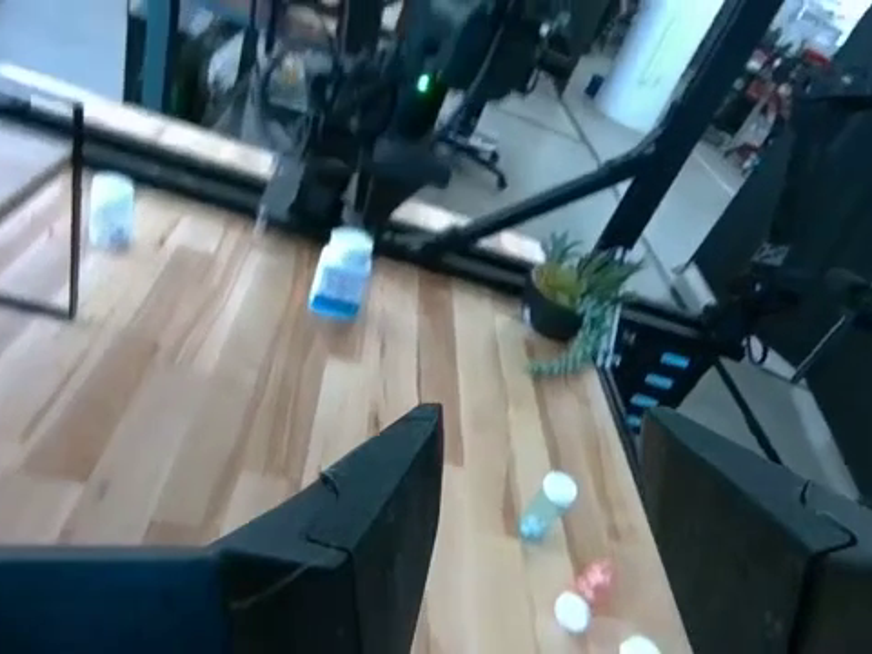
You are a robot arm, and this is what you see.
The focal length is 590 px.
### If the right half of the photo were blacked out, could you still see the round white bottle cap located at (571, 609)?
No

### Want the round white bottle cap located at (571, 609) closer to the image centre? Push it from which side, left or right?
Right

